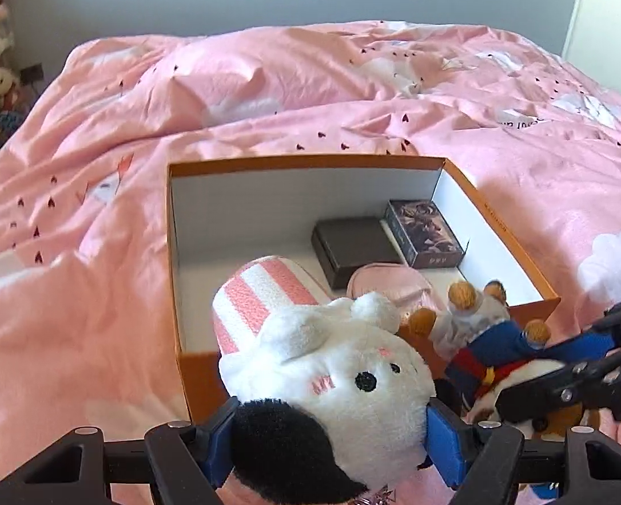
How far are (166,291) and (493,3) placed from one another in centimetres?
218.1

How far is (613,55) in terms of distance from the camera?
1623mm

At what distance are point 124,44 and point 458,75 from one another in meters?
0.790

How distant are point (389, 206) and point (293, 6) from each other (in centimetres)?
167.9

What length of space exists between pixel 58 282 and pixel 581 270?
463mm

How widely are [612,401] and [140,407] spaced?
12.01 inches

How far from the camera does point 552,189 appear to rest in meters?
0.417

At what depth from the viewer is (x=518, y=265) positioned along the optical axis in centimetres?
32.4

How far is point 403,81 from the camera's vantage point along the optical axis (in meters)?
0.750

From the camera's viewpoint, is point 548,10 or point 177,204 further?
point 548,10

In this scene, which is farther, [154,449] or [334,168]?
[334,168]

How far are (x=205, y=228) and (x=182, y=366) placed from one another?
20.4cm

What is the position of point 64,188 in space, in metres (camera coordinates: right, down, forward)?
(-0.305, -0.088, 0.469)

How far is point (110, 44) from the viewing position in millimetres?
878

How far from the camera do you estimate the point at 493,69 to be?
943 millimetres

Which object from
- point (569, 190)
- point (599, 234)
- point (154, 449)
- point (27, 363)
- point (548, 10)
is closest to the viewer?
point (154, 449)

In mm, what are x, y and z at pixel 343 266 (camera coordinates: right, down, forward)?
(30, 12, 384)

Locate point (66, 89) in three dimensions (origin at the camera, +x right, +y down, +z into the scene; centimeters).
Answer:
(-49.7, -34.6, 73.1)

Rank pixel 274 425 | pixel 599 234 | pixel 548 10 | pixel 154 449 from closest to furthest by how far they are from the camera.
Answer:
pixel 154 449
pixel 274 425
pixel 599 234
pixel 548 10

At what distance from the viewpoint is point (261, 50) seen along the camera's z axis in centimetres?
64.5

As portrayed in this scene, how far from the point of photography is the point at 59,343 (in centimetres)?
27.8

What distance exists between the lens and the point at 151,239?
1.371 feet

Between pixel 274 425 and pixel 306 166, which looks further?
pixel 306 166
